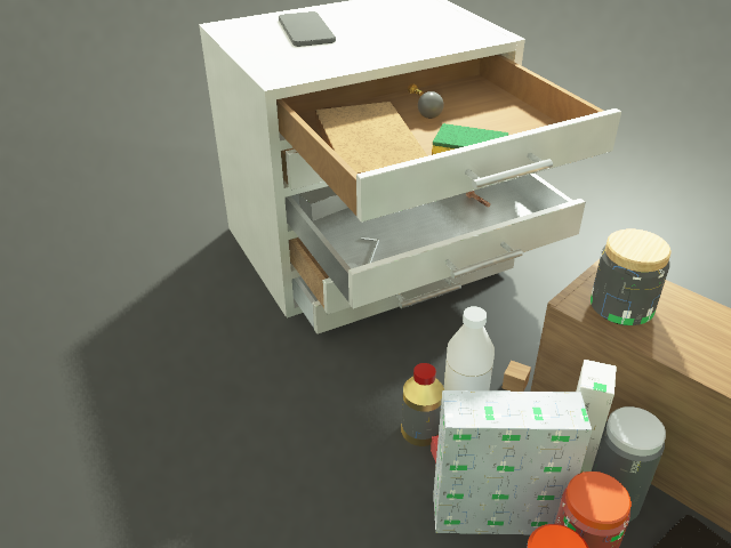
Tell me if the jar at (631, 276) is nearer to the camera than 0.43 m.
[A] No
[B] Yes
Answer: A
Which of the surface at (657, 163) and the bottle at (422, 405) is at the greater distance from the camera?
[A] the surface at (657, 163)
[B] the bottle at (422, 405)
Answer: A
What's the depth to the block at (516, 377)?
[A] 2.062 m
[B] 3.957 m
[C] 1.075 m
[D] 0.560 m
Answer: C
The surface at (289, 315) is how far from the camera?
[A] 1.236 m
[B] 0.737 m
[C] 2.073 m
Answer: A
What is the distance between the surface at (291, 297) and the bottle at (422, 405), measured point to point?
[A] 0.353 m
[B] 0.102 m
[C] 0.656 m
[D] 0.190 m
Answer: A
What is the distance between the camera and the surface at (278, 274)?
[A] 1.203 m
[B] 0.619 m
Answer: A
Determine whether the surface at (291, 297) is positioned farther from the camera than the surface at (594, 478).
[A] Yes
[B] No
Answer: A
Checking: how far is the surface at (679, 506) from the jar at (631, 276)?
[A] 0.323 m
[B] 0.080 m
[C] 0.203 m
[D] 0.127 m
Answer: A
